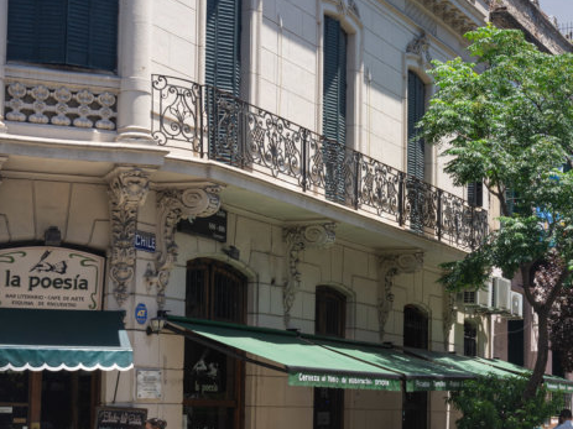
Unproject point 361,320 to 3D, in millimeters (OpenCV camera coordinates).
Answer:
(1397, 1969, 21365)

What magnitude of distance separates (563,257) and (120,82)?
8.86m

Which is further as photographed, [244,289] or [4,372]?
[244,289]

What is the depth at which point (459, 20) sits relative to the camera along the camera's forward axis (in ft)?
83.8

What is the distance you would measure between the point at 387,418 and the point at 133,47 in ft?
33.7

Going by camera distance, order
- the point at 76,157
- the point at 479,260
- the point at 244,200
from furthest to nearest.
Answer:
the point at 479,260 > the point at 244,200 > the point at 76,157

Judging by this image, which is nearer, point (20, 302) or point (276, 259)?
point (20, 302)

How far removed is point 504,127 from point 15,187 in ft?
30.0

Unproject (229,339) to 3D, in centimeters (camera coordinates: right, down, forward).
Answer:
(-77, 169, 1564)

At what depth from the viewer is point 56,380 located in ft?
49.3

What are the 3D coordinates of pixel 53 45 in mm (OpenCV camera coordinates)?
(-2967, -2165, 14895)

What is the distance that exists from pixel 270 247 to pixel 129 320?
3869 mm

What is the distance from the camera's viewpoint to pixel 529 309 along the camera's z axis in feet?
99.9

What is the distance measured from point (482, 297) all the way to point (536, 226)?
6.97 meters

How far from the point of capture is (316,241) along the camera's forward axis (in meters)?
18.6

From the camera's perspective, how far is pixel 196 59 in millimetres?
16437

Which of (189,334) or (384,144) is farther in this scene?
(384,144)

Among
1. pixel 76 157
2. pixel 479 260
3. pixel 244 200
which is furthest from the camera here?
pixel 479 260

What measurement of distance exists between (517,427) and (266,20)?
25.7 feet

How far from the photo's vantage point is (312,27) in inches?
780

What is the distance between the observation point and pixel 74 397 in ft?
49.7

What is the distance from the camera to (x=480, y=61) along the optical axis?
22138 mm

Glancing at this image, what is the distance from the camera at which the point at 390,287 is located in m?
22.2
